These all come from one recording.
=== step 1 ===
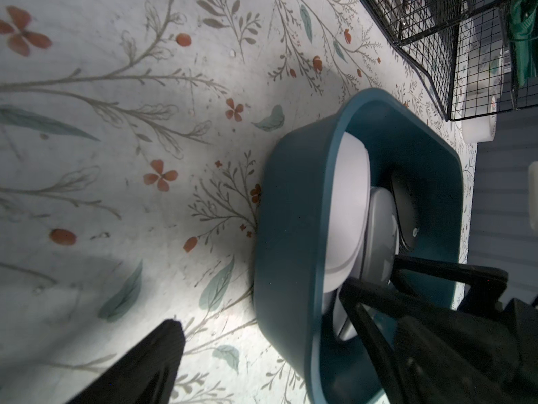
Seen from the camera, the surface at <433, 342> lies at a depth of 7.2 centimeters.
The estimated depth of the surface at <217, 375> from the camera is 13.9 centimeters.
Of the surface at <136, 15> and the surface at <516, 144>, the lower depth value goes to the surface at <136, 15>.
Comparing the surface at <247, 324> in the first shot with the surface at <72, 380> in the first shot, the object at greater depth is the surface at <247, 324> in the first shot.
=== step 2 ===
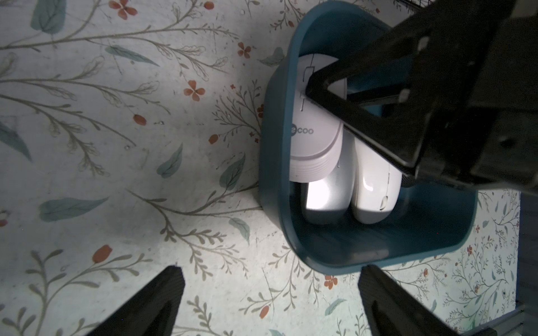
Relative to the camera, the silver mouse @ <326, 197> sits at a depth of 16.6 centimeters.
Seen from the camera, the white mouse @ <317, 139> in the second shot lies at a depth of 12.9 centimeters.
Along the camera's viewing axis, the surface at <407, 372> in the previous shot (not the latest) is 8.3 centimeters out.
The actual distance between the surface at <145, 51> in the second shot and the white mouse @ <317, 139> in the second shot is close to 13.1 centimeters.
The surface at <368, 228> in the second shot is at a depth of 20.0 centimeters.
